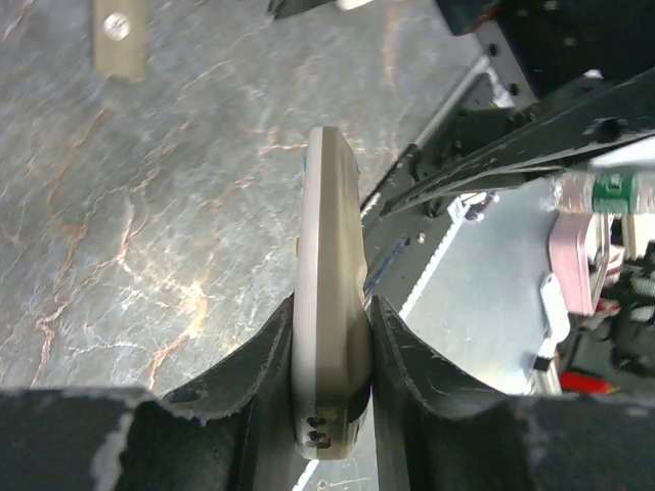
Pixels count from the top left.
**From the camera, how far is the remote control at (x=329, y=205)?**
Roughly 0.149m from the viewpoint.

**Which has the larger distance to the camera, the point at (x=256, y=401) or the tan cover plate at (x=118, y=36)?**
I'd go with the tan cover plate at (x=118, y=36).

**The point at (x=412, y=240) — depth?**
The depth is 0.444m.

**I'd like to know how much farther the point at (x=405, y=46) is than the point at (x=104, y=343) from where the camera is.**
My estimate is 0.175m.

